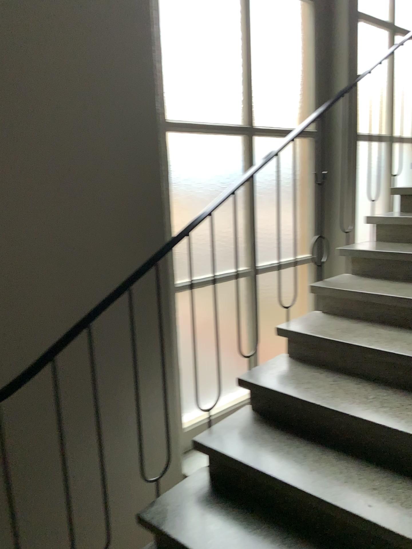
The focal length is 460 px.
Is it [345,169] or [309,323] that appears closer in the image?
[309,323]

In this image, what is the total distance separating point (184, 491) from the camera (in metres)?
1.79

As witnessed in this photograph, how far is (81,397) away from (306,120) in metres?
2.14

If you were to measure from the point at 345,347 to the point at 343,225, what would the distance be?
134 cm

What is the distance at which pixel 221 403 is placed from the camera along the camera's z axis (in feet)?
8.97

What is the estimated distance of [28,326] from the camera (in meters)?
1.73

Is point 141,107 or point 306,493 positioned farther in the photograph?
point 141,107

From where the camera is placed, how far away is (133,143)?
1.93 m

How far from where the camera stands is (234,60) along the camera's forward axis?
2.61 metres

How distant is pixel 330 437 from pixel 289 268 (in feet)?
5.37

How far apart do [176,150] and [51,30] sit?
885 mm

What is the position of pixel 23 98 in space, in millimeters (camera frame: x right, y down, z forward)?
(-644, -602, 1622)

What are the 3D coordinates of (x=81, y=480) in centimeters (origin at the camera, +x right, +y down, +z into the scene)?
(-53, 90, 194)

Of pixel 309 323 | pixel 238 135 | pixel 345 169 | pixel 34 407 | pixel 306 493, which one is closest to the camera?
pixel 306 493

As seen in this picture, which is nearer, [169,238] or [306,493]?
[306,493]

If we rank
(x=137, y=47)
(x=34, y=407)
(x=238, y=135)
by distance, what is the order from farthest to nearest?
(x=238, y=135)
(x=137, y=47)
(x=34, y=407)

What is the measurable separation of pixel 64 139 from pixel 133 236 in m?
0.48

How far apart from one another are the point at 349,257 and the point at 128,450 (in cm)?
162

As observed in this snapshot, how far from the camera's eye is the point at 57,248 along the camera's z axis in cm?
177

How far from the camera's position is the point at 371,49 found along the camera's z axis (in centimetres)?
364

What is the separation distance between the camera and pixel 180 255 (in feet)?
7.97

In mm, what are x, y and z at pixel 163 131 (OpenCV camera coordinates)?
(-188, -617, 2049)

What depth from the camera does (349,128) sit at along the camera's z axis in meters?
2.80
